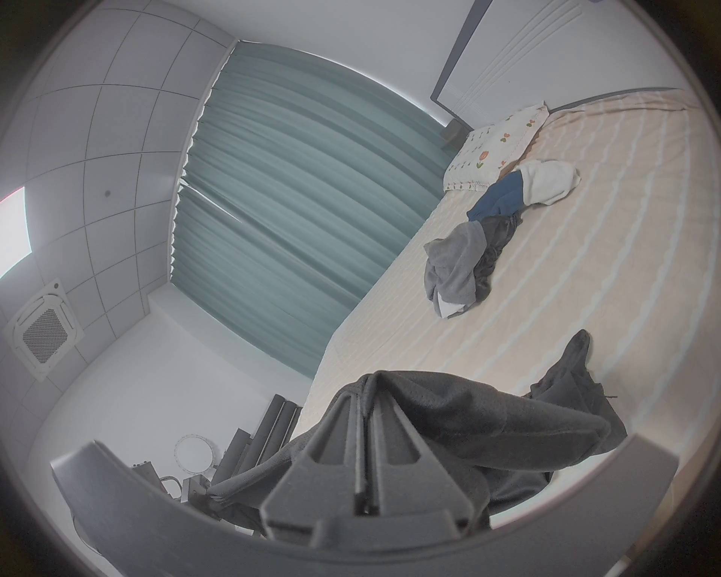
Prompt: i need the depth for the spot at (376, 299)
(Unit: metres) No need to be exact.
Response: 1.2 meters

Prompt: Quick check: how far is the spot at (242, 389) from the spot at (376, 299) in metres? No need to be exact.
Response: 2.4 meters

Prompt: Using depth, how far is the spot at (337, 301) from the spot at (222, 381) in metres? No need to be exact.
Response: 2.0 meters

